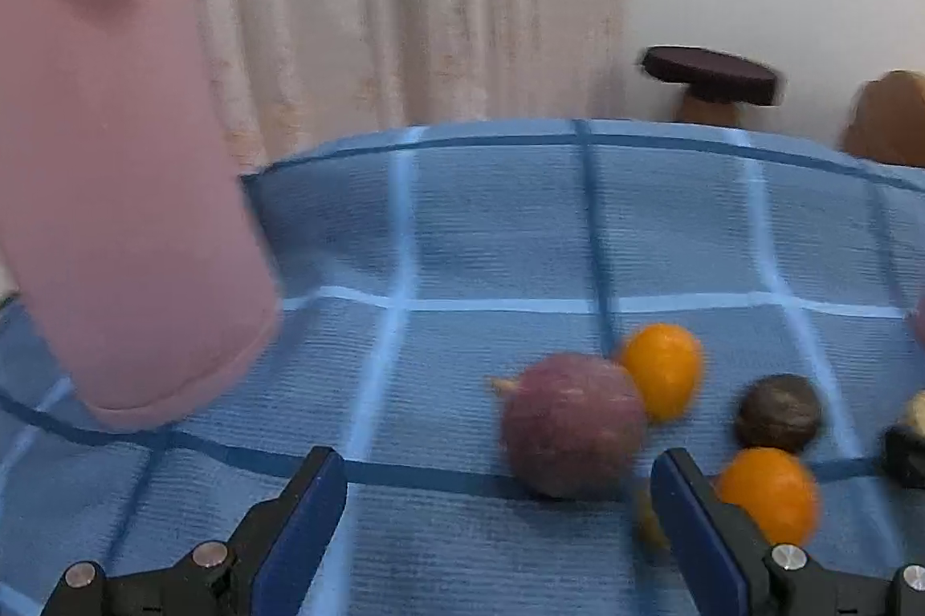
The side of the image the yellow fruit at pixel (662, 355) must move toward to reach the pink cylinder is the left.
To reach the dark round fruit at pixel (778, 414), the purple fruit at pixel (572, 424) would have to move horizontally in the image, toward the right.
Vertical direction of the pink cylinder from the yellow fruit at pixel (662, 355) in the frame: up
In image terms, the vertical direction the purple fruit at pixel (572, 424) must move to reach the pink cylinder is up.
